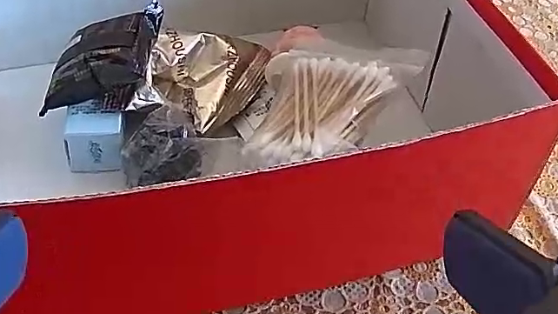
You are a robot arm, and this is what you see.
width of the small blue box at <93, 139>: 1.3 inches
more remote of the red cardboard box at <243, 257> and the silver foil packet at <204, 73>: The silver foil packet
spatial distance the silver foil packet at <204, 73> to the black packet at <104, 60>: 2.6 inches
